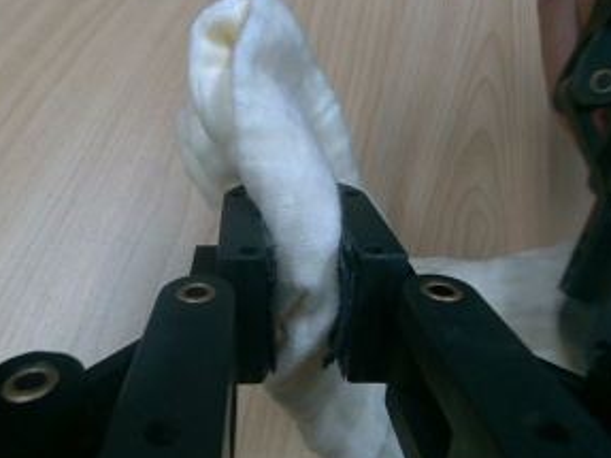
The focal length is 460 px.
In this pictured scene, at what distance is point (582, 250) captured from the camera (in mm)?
115

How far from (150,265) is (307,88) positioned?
4.32 inches

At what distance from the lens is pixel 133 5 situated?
25.7 centimetres

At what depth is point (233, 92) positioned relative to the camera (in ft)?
0.313

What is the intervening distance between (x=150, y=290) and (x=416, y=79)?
0.175m

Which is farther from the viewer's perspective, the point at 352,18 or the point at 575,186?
the point at 352,18

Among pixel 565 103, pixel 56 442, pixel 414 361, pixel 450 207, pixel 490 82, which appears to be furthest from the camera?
pixel 490 82

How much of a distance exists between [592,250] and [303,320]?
70 mm

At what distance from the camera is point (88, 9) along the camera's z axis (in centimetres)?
25.1

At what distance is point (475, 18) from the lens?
28.4 centimetres

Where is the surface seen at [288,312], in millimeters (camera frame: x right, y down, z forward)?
(-4, 16, 91)

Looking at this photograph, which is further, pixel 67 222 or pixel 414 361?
pixel 67 222

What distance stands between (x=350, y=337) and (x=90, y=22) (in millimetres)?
247

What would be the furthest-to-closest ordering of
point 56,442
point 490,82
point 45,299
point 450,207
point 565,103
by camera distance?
point 490,82
point 450,207
point 45,299
point 565,103
point 56,442

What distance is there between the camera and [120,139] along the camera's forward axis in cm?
21.2

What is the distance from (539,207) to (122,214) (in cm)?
18.8

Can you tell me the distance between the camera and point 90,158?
0.205 m

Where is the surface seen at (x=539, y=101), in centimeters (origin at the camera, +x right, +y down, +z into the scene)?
(12.2, -6.7, 25.6)

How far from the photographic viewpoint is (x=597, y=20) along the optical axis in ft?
0.340

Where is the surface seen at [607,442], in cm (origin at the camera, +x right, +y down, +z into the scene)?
(3.1, 2.2, 5.0)

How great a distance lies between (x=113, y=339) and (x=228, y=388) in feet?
0.429

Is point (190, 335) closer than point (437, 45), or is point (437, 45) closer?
point (190, 335)

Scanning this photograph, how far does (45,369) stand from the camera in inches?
2.28
